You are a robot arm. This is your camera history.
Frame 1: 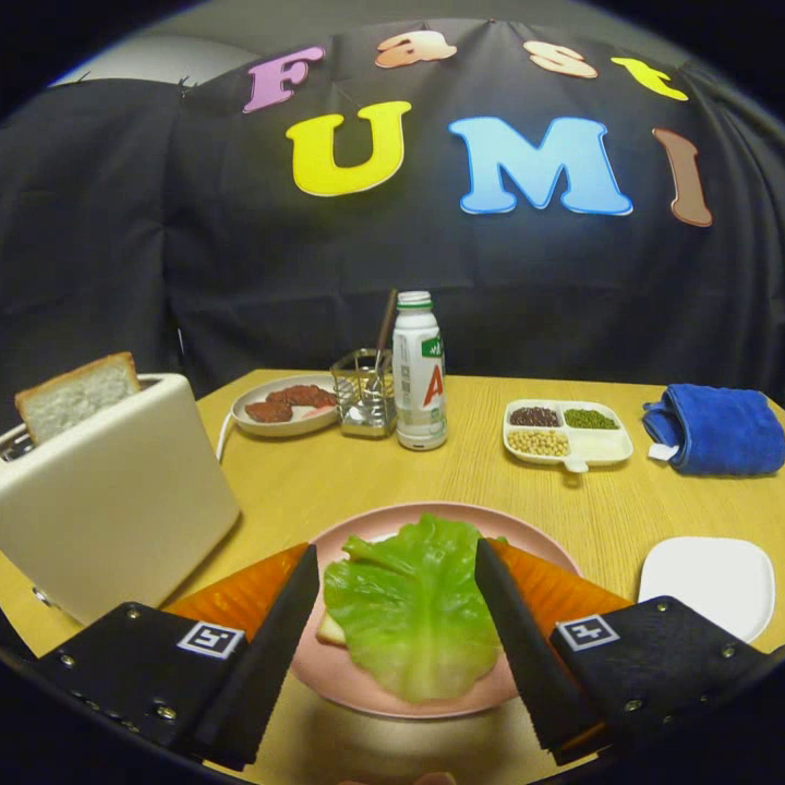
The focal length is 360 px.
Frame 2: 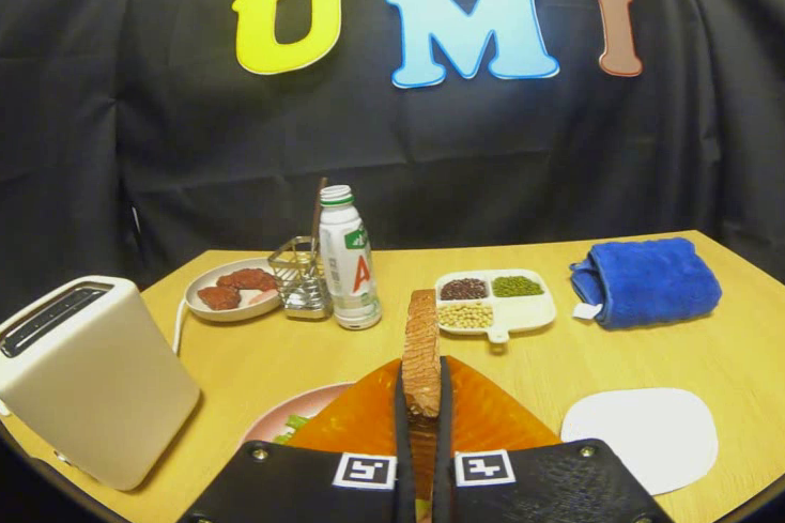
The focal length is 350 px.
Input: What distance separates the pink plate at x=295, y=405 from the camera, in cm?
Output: 25.5 cm
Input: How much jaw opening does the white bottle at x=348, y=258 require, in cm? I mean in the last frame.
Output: 6.2 cm
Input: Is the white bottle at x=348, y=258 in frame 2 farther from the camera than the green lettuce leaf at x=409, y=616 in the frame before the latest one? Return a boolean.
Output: true
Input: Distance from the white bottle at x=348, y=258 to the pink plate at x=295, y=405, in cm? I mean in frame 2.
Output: 19.7 cm
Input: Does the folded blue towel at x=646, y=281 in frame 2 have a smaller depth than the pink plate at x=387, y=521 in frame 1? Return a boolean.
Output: false
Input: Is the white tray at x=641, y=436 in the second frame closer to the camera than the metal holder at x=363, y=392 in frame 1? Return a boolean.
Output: true
